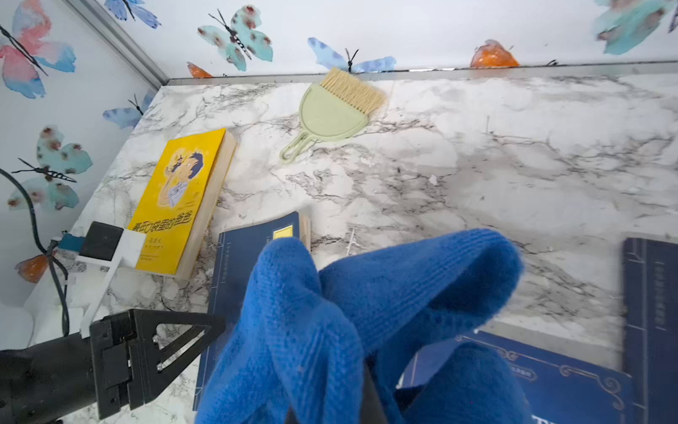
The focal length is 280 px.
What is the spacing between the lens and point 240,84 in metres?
0.523

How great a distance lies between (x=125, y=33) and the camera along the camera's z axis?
1.781ft

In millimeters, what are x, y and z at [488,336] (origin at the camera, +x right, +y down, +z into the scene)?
(125, 97, 248)

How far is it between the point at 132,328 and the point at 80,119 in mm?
530

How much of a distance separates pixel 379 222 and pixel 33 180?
2.042ft

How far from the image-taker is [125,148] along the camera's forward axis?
1.775 ft

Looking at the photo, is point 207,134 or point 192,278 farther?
point 207,134

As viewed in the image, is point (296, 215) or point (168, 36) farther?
point (168, 36)

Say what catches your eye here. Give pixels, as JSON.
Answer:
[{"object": "blue cloth", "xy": [357, 324]}]

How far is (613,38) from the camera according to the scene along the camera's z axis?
323 mm

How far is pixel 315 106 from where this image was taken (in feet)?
1.391

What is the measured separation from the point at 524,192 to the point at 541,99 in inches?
4.55

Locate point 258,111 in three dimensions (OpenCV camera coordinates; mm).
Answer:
(-139, -161, 471)

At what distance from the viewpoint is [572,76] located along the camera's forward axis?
0.333 m

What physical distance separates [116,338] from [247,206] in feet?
0.681

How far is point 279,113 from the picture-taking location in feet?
1.484

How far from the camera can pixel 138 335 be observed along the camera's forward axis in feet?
0.713

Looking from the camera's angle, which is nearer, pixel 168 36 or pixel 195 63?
pixel 168 36
